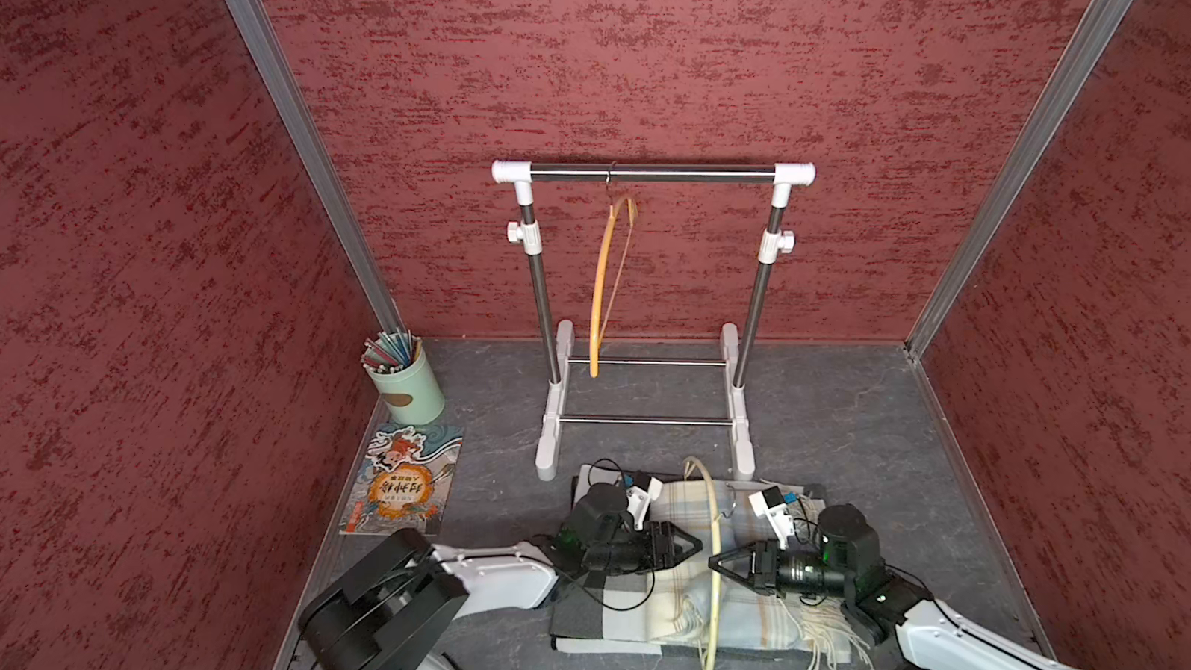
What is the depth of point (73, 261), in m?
0.539
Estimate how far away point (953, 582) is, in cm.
89.0
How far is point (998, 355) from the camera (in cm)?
100.1
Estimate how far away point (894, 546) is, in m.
0.931
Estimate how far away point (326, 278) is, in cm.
98.1
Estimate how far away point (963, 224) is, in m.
1.038
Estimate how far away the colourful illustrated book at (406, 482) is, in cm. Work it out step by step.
Real size ≈ 16.8 cm
Edges: (363, 471), (448, 494)
Apparent size = sqrt((448 - 363)^2 + (494 - 471)^2) = 88 px
Focal length ≈ 540 px
Depth = focal length * real size / apparent size = 540 * 16.8 / 88 = 103.1 cm
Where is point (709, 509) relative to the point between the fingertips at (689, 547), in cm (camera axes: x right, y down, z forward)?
2.9, -6.3, -1.4
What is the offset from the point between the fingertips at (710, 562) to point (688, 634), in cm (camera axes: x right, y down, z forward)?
-3.1, 10.8, 0.7
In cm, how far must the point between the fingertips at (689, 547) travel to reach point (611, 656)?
20.0
